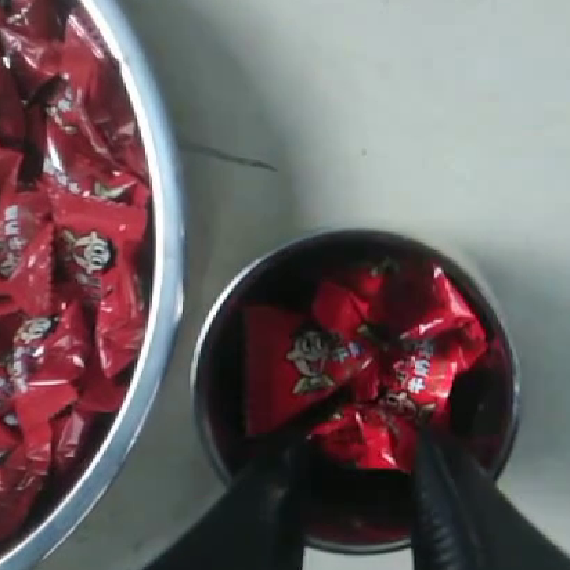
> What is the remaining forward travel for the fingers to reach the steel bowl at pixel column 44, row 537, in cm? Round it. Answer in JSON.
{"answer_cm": 5}
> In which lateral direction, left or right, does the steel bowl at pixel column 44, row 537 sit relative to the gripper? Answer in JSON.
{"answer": "left"}
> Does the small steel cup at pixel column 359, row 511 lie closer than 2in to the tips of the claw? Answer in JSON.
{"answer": true}
